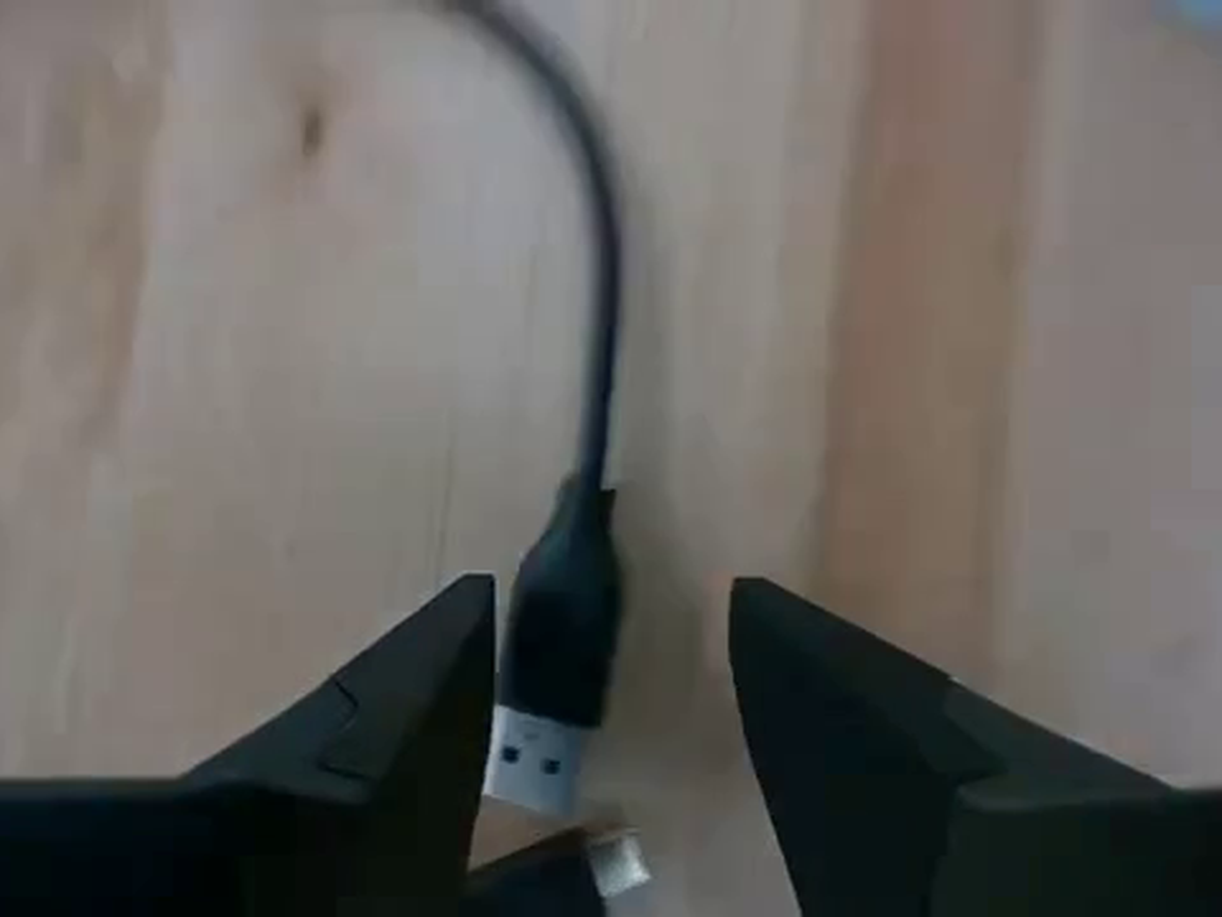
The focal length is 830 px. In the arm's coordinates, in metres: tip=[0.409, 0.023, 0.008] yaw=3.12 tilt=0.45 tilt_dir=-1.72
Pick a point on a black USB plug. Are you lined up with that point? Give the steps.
Black USB plug: pixel (558, 668)
Where the gripper would land: (611, 603)
Gap right in the image: about -0.008 m
Gap up in the image: about -0.009 m
Image right, in the arm's axes = (cos(yaw), sin(yaw)) = (cos(3.12), sin(3.12)) = (-1.000, 0.022)
Image up, in the arm's axes = (-sin(yaw), cos(yaw)) = (-0.022, -1.000)
Move = gap right * image right + gap up * image up = -0.008 * (-1.000, 0.022) + (-0.009) * (-0.022, -1.000) = (0.008, 0.009) m
New position = tip + move = (0.409, 0.023) + (0.008, 0.009) = (0.417, 0.032) m
Length of the move = sqrt(0.008^2 + 0.009^2) = 0.012 m
Lined up (within 0.02 m)? 0.012 < 0.02, so yes
